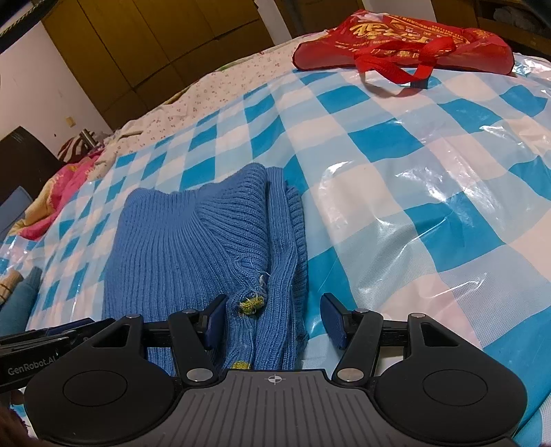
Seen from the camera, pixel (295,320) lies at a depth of 0.138 meters.
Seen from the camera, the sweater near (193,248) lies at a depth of 0.183 meters.
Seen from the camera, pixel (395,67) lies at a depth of 0.219 meters.
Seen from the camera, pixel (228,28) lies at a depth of 1.562 meters.
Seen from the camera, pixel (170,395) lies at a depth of 0.047 meters.
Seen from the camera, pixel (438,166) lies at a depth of 0.172 meters.
